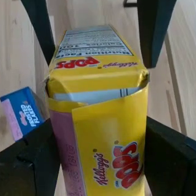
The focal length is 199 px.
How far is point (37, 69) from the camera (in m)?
0.40
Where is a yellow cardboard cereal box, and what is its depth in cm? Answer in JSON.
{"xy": [99, 110], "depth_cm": 6.9}
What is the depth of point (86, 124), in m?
0.07
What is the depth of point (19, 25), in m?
0.42
